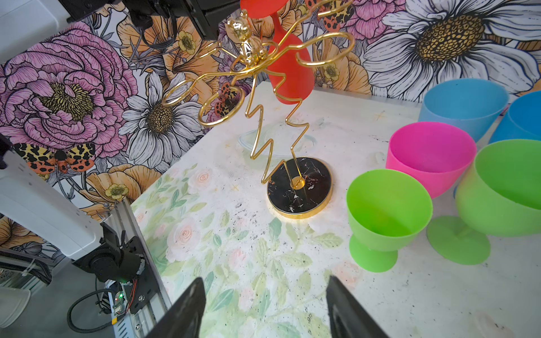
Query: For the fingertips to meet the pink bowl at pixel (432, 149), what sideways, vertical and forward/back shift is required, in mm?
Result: Move the gripper 242 millimetres to the right, 2 millimetres up and 194 millimetres forward.
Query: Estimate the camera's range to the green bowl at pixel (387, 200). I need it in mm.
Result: The depth is 262 millimetres.
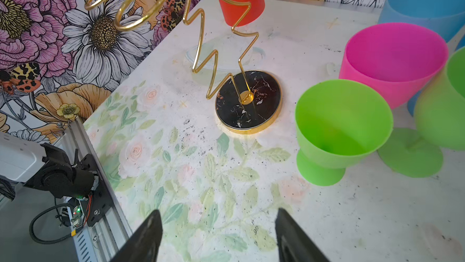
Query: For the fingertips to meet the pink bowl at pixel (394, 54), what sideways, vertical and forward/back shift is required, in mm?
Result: Move the gripper 226 millimetres to the right, 53 millimetres up and 169 millimetres forward.
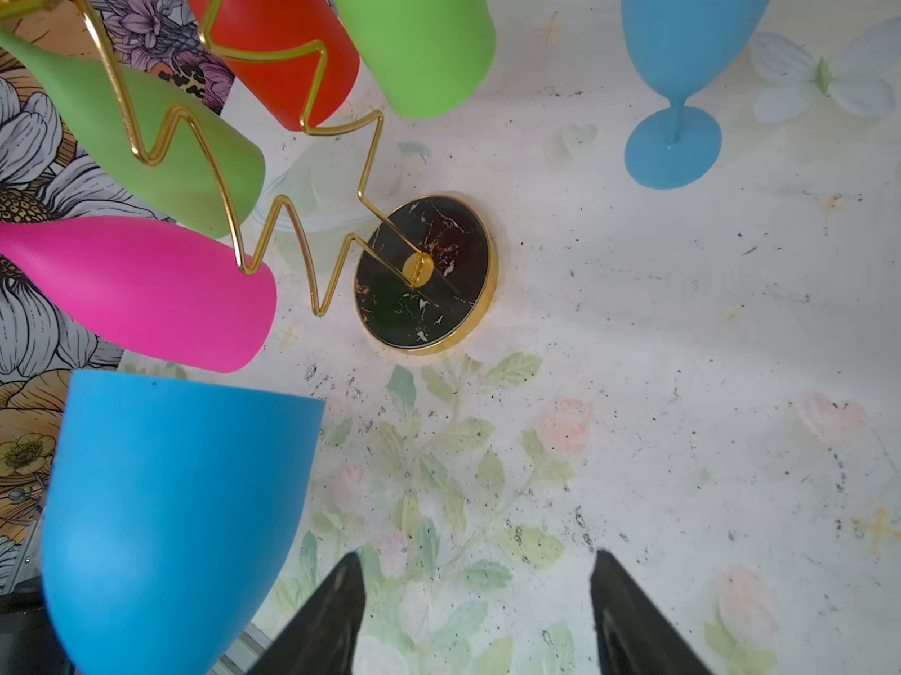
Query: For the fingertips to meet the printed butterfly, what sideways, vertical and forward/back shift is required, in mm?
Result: Move the gripper 289 millimetres to the right, 136 millimetres up and 287 millimetres forward.
